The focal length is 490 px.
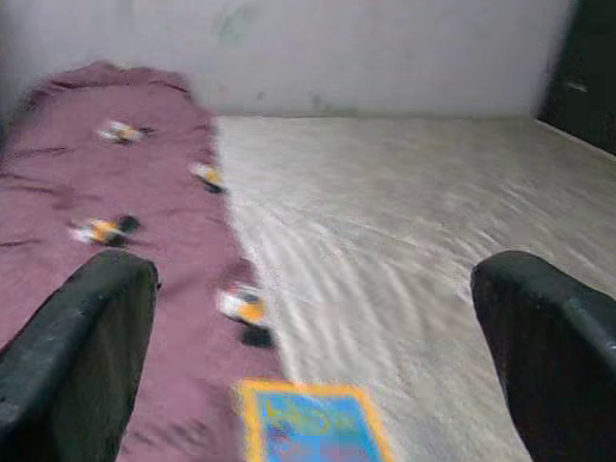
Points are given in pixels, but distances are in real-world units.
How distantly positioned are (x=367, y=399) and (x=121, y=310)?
1.806 ft

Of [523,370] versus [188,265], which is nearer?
[523,370]

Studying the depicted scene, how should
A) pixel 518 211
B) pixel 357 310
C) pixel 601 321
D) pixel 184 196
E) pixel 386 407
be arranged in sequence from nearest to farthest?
pixel 601 321 < pixel 386 407 < pixel 357 310 < pixel 184 196 < pixel 518 211

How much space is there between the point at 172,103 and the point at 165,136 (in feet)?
0.49

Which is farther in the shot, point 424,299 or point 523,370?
point 424,299

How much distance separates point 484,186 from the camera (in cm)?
120.4

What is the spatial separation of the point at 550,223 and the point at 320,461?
80.0cm

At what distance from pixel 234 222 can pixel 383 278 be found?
298 mm

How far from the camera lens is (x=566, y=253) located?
95.4cm

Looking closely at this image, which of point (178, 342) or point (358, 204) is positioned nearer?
point (178, 342)

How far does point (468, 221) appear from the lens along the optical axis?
1.03 meters

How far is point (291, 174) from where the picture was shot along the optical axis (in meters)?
1.14

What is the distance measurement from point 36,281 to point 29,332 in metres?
0.72

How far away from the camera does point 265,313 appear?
2.258 ft

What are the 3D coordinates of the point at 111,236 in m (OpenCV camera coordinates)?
(-0.328, 0.010, 0.800)

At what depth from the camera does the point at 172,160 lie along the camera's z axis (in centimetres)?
105.5

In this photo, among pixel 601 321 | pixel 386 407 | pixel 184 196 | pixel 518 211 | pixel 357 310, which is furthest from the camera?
pixel 518 211

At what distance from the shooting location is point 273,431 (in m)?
0.50

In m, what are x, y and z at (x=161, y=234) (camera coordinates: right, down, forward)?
(-0.249, 0.006, 0.819)

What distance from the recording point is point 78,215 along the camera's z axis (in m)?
0.85

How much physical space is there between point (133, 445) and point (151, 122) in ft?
3.11

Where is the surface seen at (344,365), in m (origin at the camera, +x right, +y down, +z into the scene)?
(0.047, 0.175, 0.632)

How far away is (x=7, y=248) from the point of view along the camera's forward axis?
753 millimetres
